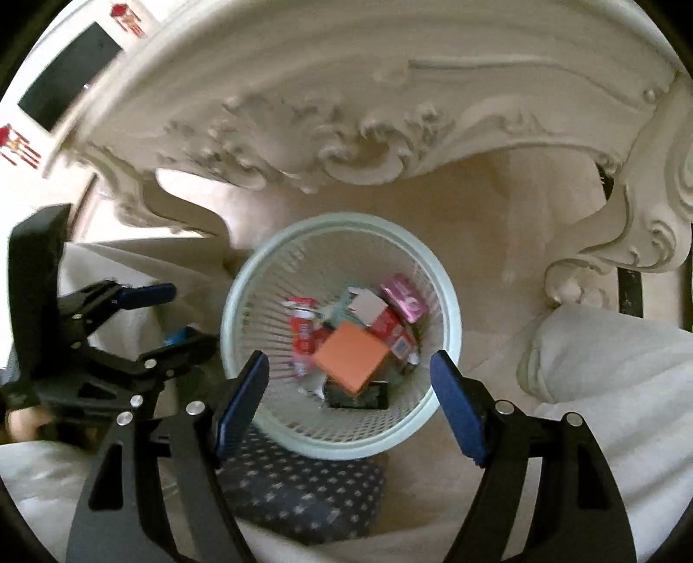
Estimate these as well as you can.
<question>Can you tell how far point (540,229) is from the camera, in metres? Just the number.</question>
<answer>0.425</answer>
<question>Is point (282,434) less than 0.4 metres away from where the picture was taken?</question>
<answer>Yes.</answer>
